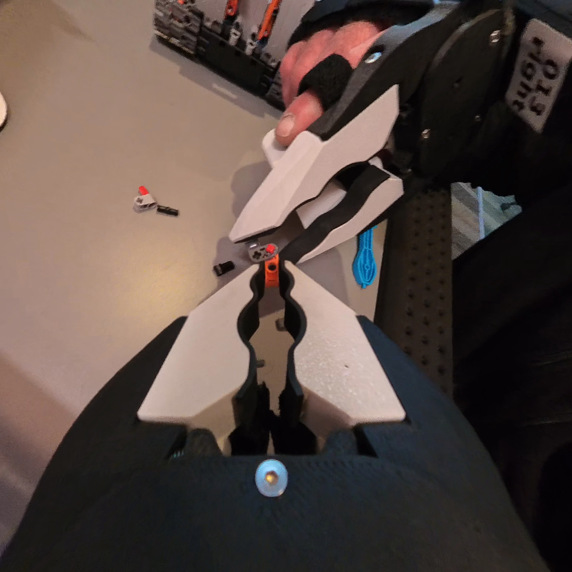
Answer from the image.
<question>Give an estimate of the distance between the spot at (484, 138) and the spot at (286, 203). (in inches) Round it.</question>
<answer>Roughly 13 inches.</answer>
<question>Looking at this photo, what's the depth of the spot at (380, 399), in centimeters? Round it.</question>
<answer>About 7 centimeters.</answer>
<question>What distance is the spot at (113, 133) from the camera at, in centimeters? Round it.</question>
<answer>Roughly 21 centimeters from the viewpoint.</answer>
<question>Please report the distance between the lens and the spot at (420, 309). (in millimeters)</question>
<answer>295 millimeters from the camera.</answer>
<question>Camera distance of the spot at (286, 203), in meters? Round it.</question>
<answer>0.13 meters.</answer>
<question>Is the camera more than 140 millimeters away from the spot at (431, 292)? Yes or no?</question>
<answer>yes</answer>
